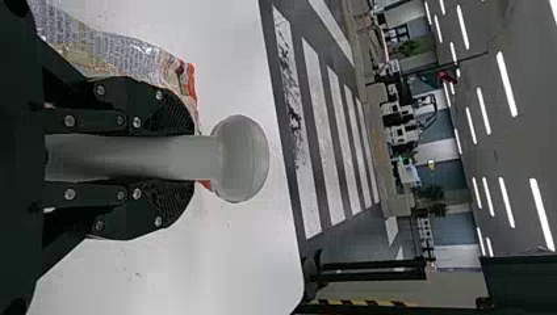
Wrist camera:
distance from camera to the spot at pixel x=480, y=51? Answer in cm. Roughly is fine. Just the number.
652

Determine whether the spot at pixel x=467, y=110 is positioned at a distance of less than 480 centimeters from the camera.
No.

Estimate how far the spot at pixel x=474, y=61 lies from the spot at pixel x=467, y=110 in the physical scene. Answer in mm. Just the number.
2772

